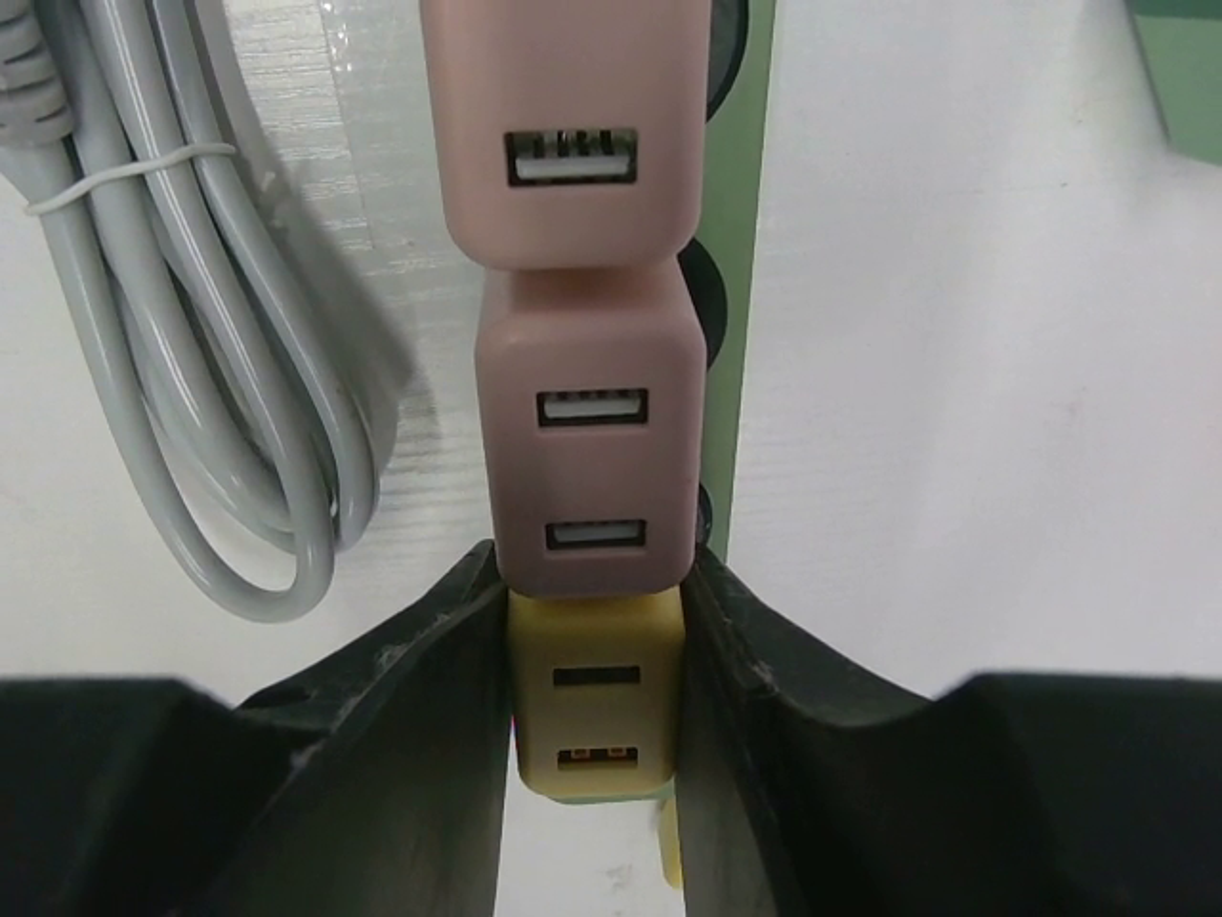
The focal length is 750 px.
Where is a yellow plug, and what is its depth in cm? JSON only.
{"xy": [592, 717], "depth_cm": 11.1}
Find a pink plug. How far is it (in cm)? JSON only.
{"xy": [589, 449], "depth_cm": 8.5}
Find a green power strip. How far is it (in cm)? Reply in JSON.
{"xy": [737, 230], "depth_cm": 12.4}
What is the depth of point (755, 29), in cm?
10.8
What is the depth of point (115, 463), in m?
0.168
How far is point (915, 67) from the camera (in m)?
0.136
